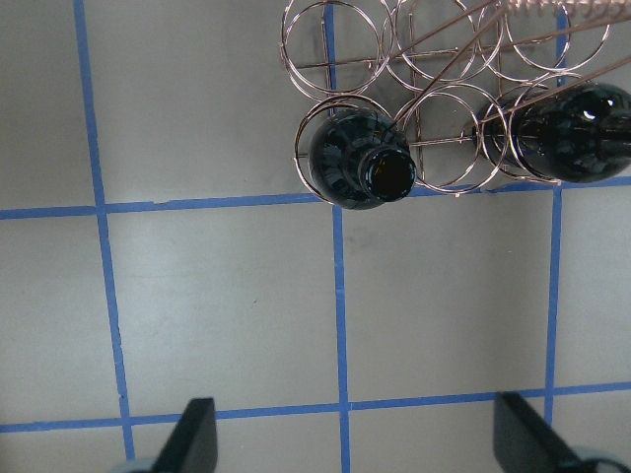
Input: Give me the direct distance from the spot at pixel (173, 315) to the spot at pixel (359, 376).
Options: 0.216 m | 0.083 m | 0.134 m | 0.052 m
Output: 0.216 m
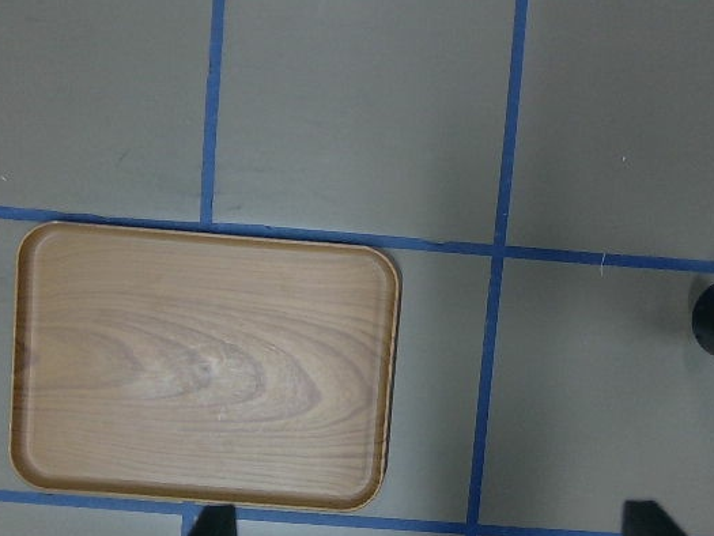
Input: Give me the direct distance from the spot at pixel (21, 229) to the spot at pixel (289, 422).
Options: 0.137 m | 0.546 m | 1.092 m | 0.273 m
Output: 0.273 m
